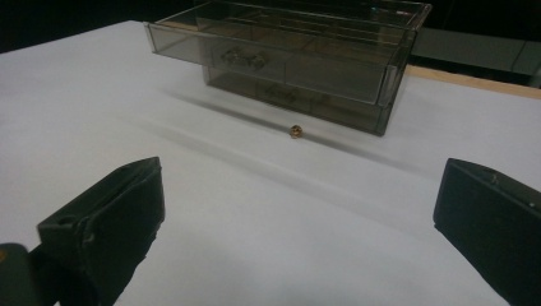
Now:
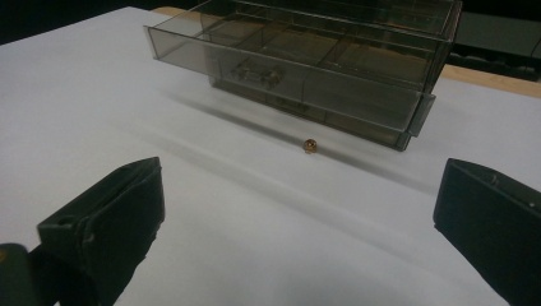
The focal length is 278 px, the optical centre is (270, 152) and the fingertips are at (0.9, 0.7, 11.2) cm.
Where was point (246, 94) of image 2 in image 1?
[238, 91]
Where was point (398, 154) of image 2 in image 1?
[378, 139]
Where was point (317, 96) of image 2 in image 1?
[297, 77]
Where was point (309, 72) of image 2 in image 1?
[290, 56]
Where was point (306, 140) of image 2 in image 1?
[292, 126]
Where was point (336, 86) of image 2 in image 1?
[313, 65]
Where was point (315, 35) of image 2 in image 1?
[299, 33]
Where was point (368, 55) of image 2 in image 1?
[346, 47]
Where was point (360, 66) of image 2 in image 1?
[338, 55]
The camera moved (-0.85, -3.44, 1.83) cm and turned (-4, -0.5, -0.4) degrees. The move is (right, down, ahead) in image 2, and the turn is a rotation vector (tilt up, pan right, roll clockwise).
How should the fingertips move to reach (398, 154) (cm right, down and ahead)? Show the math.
Match in image 1: (378, 139)
Lens distortion: small
Without the rotation = (378, 139) rotated by (4, 0.5, 0.4) degrees = (382, 120)
Parallax in y = 120 - 154 = -34 px
Pixels from centre = 120 - 152 = -32 px
Depth = (focal length · move down - pixels from centre · move ahead) / parallax = (278 · (-3.44) - (-32) · 1.83) / (-34) = (-956.32 - (-58.56)) / (-34) = -897.76 / (-34) = 26.4 cm
Right of the camera = (x - centre x) · depth / focal length = (398 - 270) · 26.4 / 278 = 12.2 cm
Down from the camera = (y - centre y) · depth / focal length = (154 - 152) · 26.4 / 278 = 0.2 cm
Offset = (right, down, depth) - fingertips = (12.2, 0.2, 26.4) - (0.9, 0.7, 11.2) = (11.3, -0.5, 15.2) cm
Would closing now pinch that exact spot? no
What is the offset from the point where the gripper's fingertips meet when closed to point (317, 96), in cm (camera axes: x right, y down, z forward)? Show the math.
Match in image 1: (297, 77)
Lens distortion: small
Without the rotation = (297, 77) rotated by (4, 0.5, 0.4) degrees = (301, 56)
Parallax in y = 56 - 96 = -40 px
Pixels from centre = 56 - 152 = -96 px
Depth = (focal length · move down - pixels from centre · move ahead) / parallax = (278 · (-3.44) - (-96) · 1.83) / (-40) = (-956.32 - (-175.68)) / (-40) = -780.64 / (-40) = 19.5 cm
Right of the camera = (x - centre x) · depth / focal length = (317 - 270) · 19.5 / 278 = 3.3 cm
Down from the camera = (y - centre y) · depth / focal length = (96 - 152) · 19.5 / 278 = -3.9 cm
Offset = (right, down, depth) - fingertips = (3.3, -3.9, 19.5) - (0.9, 0.7, 11.2) = (2.4, -4.6, 8.3) cm
Would closing now pinch that exact spot? no
